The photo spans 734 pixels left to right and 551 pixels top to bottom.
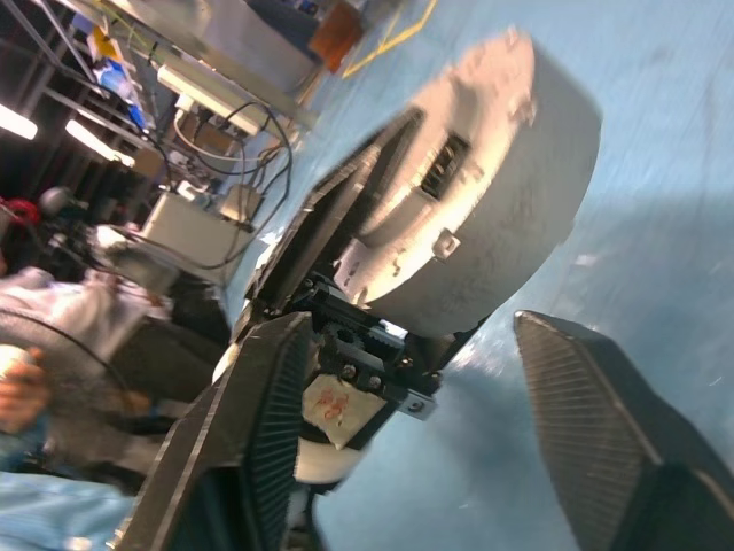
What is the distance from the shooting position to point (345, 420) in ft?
0.491

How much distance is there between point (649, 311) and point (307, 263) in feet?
0.393

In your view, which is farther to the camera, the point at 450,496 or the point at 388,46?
the point at 388,46

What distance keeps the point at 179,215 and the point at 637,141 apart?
660mm

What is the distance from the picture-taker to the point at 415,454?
0.714ft

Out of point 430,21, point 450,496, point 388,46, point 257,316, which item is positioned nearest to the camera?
point 257,316

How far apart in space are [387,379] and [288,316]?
2.36 inches

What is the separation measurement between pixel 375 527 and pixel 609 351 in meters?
0.183

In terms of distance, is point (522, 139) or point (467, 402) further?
point (467, 402)

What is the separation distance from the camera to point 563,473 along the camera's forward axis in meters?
0.078

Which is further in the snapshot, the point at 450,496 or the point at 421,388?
the point at 450,496

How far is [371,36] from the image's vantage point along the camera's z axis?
2.537ft

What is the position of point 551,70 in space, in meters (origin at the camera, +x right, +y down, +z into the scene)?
(0.041, -0.044, 0.096)

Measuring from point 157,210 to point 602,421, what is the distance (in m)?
0.747

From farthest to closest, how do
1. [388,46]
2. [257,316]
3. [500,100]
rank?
1. [388,46]
2. [257,316]
3. [500,100]

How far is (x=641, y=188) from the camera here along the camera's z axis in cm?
18.2

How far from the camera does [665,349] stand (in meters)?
0.146

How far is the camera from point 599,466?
0.226 ft

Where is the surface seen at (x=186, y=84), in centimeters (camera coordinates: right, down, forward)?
(-29.7, -32.5, 76.5)

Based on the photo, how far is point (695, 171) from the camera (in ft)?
0.548

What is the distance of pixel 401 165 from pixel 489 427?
0.417 feet

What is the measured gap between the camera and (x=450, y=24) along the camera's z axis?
478mm

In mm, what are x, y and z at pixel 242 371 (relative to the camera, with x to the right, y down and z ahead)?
(-19, 16, 74)
